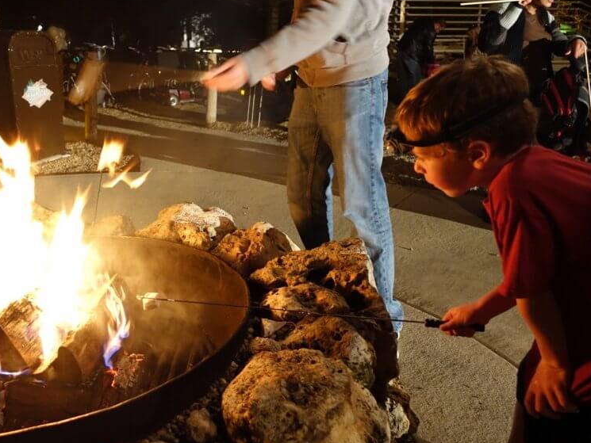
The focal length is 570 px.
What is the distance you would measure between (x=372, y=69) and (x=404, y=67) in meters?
8.12

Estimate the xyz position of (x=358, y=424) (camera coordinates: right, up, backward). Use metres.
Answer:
(0.19, -0.64, -1.83)

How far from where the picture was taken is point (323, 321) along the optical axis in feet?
7.50

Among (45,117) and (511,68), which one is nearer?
(511,68)

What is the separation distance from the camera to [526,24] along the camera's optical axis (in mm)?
5326

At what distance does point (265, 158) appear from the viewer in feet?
23.7

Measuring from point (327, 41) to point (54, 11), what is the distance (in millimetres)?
27429

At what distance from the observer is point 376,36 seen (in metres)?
2.67

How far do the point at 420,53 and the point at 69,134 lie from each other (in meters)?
6.31

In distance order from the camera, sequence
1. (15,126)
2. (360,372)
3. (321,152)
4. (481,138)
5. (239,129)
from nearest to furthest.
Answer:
(481,138)
(360,372)
(321,152)
(15,126)
(239,129)

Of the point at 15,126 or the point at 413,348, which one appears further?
the point at 15,126

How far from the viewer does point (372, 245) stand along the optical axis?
9.39 ft

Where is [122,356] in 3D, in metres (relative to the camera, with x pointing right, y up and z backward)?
(-0.71, -0.55, -2.31)

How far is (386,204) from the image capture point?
288cm

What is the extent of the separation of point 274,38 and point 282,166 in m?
4.47

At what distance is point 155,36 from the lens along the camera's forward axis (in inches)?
958

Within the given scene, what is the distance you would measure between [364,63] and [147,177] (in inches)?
145

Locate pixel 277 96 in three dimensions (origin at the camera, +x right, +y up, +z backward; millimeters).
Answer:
(-355, 2416, -10936)

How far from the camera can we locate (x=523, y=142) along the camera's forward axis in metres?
1.73

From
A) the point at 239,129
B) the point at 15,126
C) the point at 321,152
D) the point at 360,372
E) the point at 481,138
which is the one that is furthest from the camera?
the point at 239,129

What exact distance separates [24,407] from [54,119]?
529cm

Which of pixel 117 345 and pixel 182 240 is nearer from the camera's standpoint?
pixel 117 345

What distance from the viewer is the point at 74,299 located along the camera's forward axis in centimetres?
237
